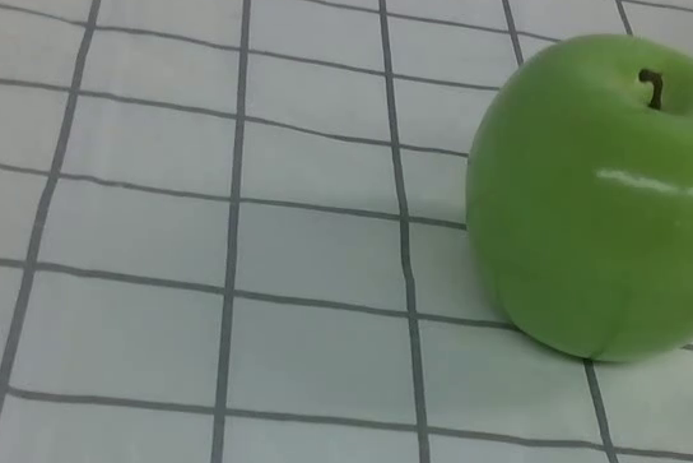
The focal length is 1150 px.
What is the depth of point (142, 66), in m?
0.344
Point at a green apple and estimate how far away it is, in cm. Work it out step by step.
Location: (623, 190)
Edge pixels: (563, 353), (678, 51)
Span in pixels = √((678 - 563)² + (353 - 51)²) = 323 px
Actual span ≈ 7.8 cm
Depth = focal length × actual span / span in pixels = 1150 × 7.8 / 323 = 27.8 cm
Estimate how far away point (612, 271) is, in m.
0.265
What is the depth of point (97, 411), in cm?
25.0
